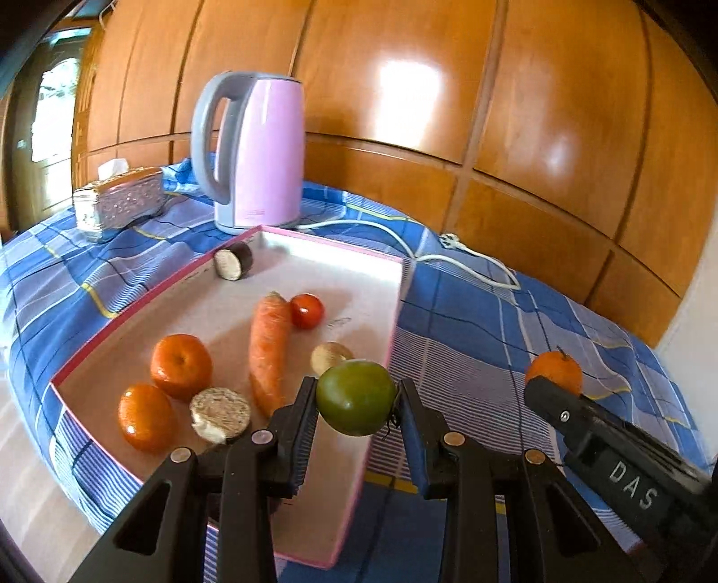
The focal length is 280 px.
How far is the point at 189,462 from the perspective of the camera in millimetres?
60

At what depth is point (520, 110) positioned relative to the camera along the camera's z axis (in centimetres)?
34.2

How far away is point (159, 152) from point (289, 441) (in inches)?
36.11

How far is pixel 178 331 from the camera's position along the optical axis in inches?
7.39

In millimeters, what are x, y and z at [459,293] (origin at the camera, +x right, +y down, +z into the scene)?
(131, -24, 335)

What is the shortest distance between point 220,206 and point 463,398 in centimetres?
38.8

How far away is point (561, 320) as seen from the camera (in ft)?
1.204

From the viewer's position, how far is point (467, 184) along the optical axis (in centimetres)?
46.0

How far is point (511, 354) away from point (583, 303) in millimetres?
426

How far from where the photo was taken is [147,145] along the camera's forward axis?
557mm

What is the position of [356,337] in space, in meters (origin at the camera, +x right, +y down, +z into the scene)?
(-0.001, 0.021, 0.229)

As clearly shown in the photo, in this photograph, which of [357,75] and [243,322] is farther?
[357,75]

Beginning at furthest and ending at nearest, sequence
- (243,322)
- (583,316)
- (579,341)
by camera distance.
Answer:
(583,316) > (579,341) > (243,322)

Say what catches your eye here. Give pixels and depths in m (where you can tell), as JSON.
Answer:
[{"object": "small potato", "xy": [330, 356], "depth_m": 0.174}, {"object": "pink tray", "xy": [391, 312], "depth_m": 0.224}, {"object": "red tomato", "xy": [306, 310], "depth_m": 0.211}, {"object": "carrot", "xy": [267, 347], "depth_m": 0.166}, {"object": "green tomato", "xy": [356, 398], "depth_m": 0.100}, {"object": "silver tissue box", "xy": [119, 202]}]

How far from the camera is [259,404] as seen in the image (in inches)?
5.72

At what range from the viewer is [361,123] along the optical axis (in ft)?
1.458

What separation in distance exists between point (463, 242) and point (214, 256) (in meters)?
0.456

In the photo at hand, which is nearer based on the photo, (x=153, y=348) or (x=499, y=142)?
(x=153, y=348)
